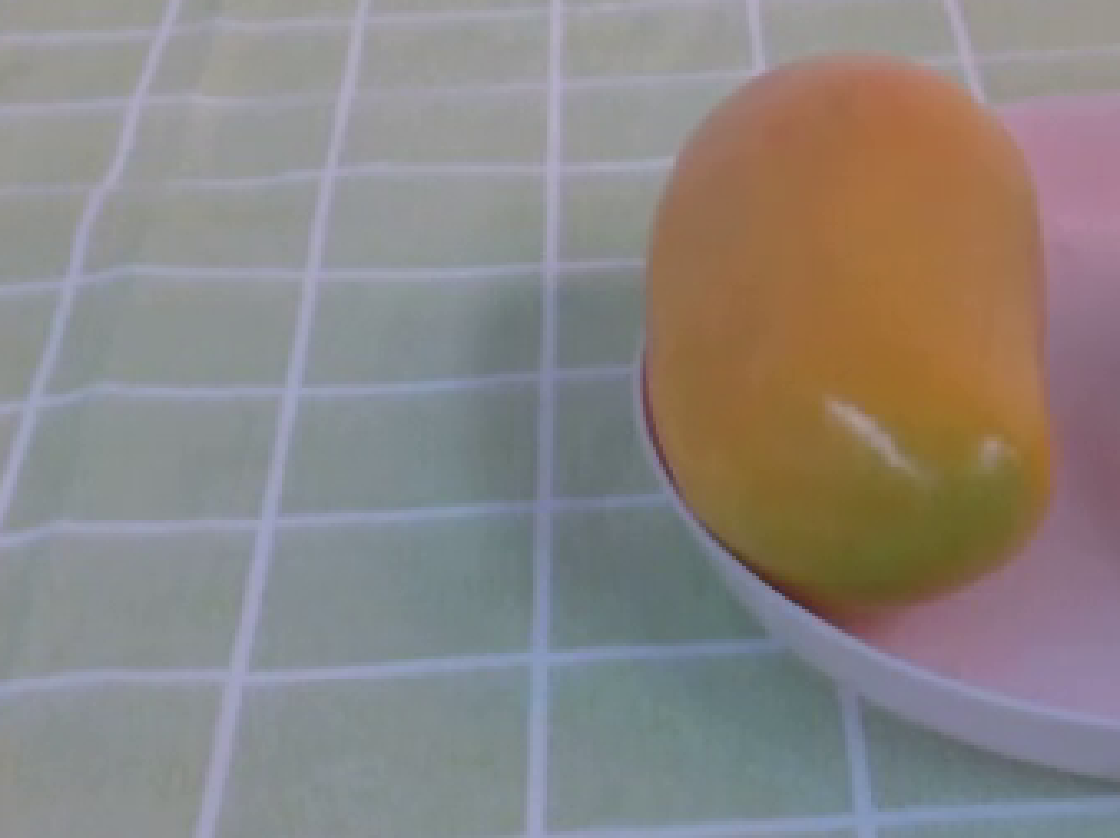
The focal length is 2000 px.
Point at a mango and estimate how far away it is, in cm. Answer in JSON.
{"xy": [843, 362], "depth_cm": 28.1}
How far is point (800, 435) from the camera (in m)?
0.282
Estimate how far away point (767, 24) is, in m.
0.489
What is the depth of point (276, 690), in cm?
31.8
